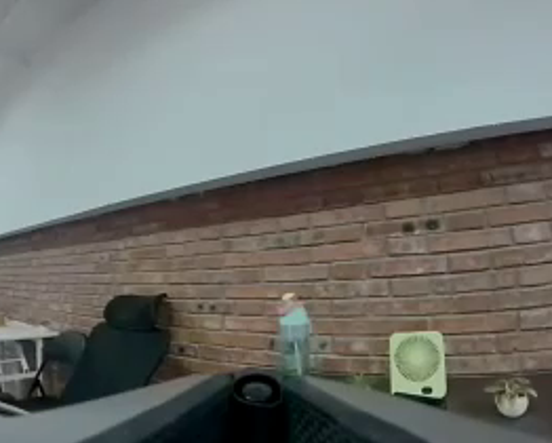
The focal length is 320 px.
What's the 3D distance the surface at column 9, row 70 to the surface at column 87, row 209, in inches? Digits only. 107.9
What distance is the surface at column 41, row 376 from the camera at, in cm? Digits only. 151.2
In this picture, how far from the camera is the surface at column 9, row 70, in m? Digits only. 2.653
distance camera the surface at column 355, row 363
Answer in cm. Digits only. 94.6
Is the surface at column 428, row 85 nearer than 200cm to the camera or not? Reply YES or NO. YES
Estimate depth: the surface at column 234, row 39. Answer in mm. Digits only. 1203
